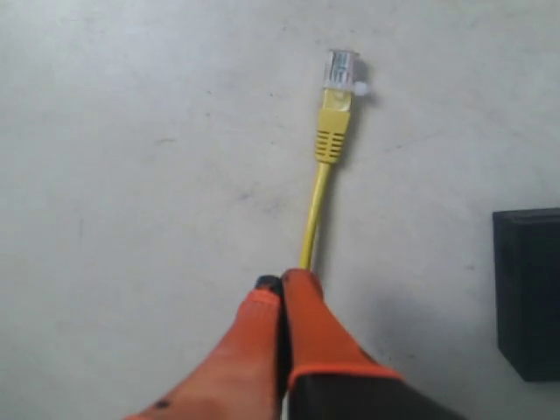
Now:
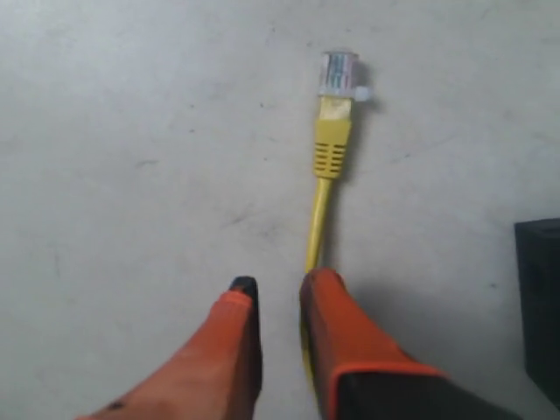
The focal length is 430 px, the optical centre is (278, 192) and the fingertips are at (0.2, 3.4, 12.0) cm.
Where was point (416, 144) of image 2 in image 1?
[409, 136]
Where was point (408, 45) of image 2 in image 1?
[406, 47]
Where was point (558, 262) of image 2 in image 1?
[528, 246]
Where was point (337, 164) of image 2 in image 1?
[336, 150]
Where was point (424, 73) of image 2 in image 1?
[419, 72]
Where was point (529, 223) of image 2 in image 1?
[506, 212]
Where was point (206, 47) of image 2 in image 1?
[224, 41]
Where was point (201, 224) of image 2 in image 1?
[212, 199]
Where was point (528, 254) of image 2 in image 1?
[503, 239]
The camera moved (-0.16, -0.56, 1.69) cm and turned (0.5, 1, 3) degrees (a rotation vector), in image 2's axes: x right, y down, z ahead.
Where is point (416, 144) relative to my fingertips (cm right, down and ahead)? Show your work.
Same point in image 1: (409, 136)
Lens distortion: small
Without the rotation = (409, 136) rotated by (-0.5, -1, -3) degrees = (398, 134)
Parallax in x = 398 - 416 = -18 px
Pixels from centre = 398 - 278 = 120 px
Depth = (focal length * move right - pixels from centre * move ahead) / parallax = (430 * (-0.16) - 120 * 1.69) / (-18) = (-68.8 - 202.8) / (-18) = -271.6 / (-18) = 15.1 cm
Right of the camera = (x - centre x) * depth / focal length = (416 - 278) * 15.1 / 430 = 4.8 cm
Down from the camera = (y - centre y) * depth / focal length = (144 - 192) * 15.1 / 430 = -1.7 cm
From the fingertips = (right, down, depth) - fingertips = (4.8, -1.7, 15.1) - (0.2, 3.4, 12.0) = (4.6, -5.1, 3.1) cm
Would closing now pinch that exact spot? no
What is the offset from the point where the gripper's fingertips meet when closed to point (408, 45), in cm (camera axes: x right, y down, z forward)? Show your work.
Same point in image 1: (406, 47)
Lens distortion: small
Without the rotation = (406, 47) rotated by (-0.5, -1, -3) degrees = (390, 46)
Parallax in x = 390 - 408 = -18 px
Pixels from centre = 390 - 278 = 112 px
Depth = (focal length * move right - pixels from centre * move ahead) / parallax = (430 * (-0.16) - 112 * 1.69) / (-18) = (-68.8 - 189.28) / (-18) = -258.08 / (-18) = 14.3 cm
Right of the camera = (x - centre x) * depth / focal length = (408 - 278) * 14.3 / 430 = 4.3 cm
Down from the camera = (y - centre y) * depth / focal length = (45 - 192) * 14.3 / 430 = -4.9 cm
From the fingertips = (right, down, depth) - fingertips = (4.3, -4.9, 14.3) - (0.2, 3.4, 12.0) = (4.1, -8.3, 2.3) cm
Would closing now pinch that exact spot? no
